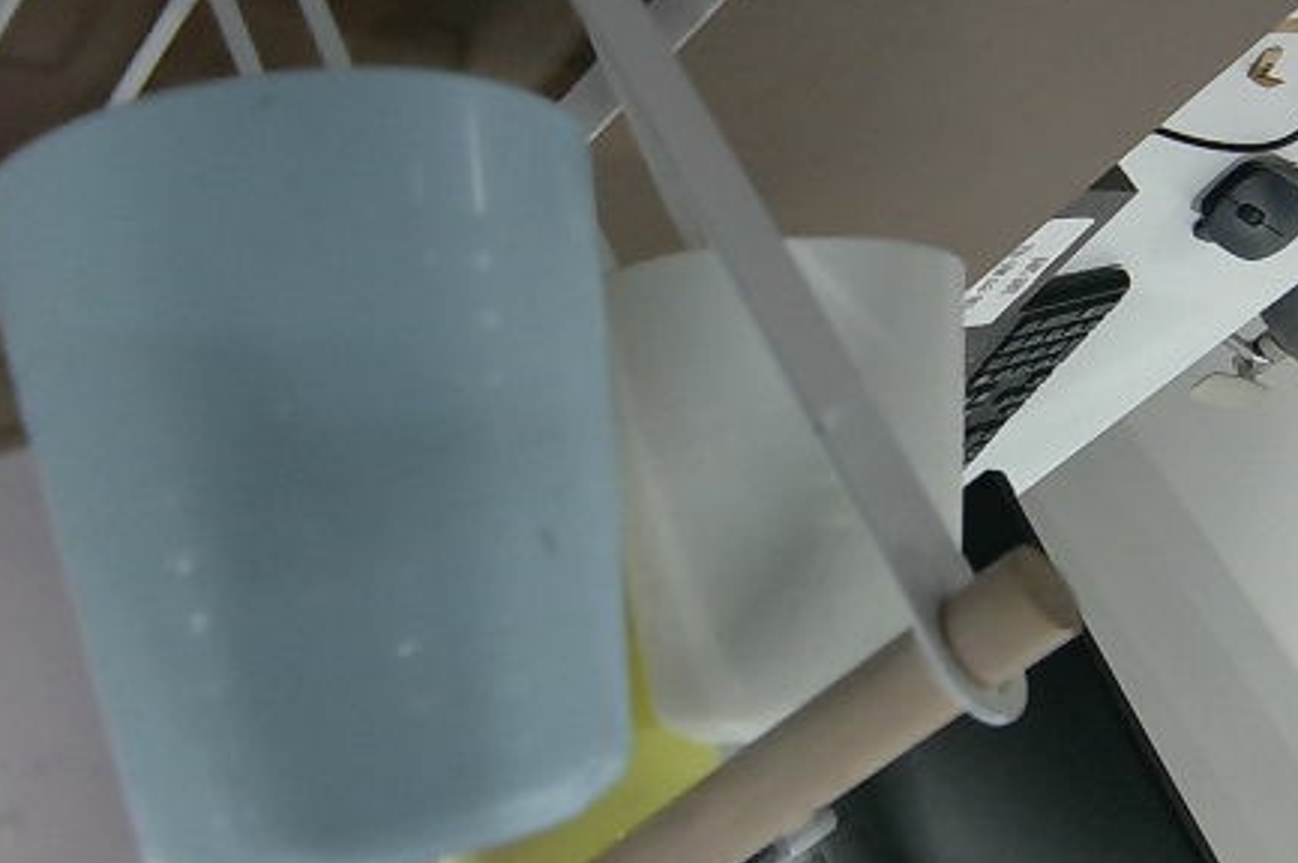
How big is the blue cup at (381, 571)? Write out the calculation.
Physical size ≈ 8.9 cm
Opposite edges: (251, 79), (455, 852)
Apparent size = √((455 − 251)² + (852 − 79)²) = 799 px
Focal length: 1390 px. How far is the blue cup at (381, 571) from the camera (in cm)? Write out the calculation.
Distance = focal length × physical size / apparent size = 1390 × 8.9 / 799 = 15.5 cm
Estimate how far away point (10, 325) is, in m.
0.165
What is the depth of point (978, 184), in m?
0.470
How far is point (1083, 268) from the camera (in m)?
0.880
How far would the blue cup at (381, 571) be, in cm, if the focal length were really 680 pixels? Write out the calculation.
Distance = focal length × physical size / apparent size = 680 × 8.9 / 799 = 7.6 cm
